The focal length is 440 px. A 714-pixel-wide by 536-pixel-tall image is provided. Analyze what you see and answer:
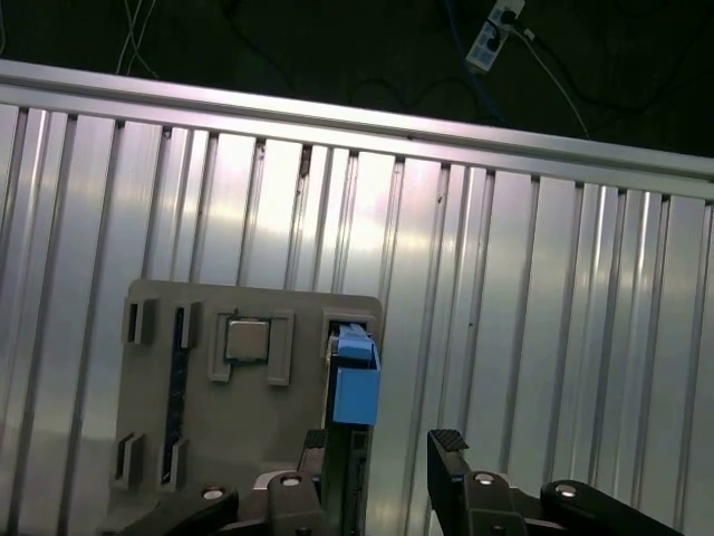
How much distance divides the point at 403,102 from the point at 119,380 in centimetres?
109.4

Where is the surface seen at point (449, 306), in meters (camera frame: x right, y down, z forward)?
(0.081, 0.029, 0.379)

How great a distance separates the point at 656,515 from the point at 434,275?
0.28 metres

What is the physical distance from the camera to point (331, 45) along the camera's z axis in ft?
4.04

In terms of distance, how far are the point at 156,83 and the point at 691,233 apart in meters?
0.48

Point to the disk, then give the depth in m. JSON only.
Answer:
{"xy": [356, 384], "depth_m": 0.213}

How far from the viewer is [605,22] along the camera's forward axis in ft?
4.15

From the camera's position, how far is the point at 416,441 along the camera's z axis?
374mm

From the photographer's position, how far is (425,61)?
1.24 meters

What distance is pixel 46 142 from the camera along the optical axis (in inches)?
14.52

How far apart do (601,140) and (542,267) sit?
110.5cm

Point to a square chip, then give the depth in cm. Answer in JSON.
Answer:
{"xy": [247, 337], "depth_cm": 35.2}

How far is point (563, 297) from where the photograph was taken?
38.2 centimetres

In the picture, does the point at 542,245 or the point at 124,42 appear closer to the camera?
the point at 542,245

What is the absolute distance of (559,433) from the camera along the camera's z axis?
0.38m

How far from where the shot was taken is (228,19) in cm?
122.5

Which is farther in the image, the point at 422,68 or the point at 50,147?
the point at 422,68

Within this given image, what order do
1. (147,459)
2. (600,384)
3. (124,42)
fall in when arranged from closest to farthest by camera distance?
1. (147,459)
2. (600,384)
3. (124,42)

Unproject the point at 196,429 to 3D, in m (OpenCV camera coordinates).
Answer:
(-0.128, 0.127, 0.358)
